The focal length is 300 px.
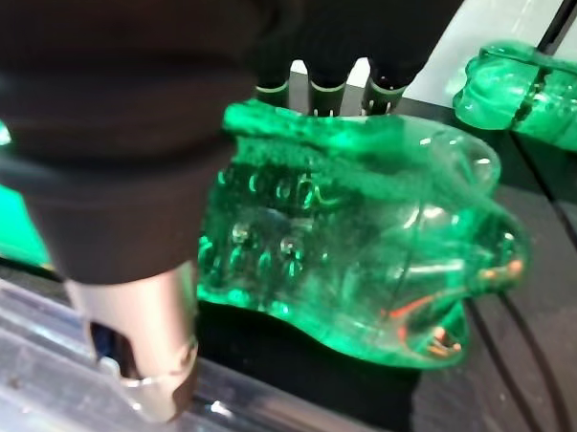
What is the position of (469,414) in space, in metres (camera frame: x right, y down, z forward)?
(0.063, 0.069, 0.105)

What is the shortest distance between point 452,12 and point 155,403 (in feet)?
0.42

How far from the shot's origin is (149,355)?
0.07 metres

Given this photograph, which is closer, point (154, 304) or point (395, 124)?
point (154, 304)

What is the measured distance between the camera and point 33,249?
10.5cm

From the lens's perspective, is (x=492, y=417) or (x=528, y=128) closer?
(x=492, y=417)

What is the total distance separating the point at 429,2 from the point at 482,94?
0.671ft

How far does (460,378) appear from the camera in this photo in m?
0.11

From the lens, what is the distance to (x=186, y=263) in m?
0.06

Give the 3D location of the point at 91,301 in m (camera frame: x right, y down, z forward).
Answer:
(-0.040, 0.018, 0.060)

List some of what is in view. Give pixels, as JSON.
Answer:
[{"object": "bottle", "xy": [346, 242]}]

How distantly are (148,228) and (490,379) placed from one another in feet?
0.43

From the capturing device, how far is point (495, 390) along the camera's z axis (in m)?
0.11

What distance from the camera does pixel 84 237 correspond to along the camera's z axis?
51 mm

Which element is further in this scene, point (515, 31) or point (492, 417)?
point (515, 31)

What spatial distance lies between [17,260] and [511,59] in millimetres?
328

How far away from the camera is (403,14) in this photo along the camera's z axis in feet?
0.26

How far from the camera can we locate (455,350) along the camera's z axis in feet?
0.31
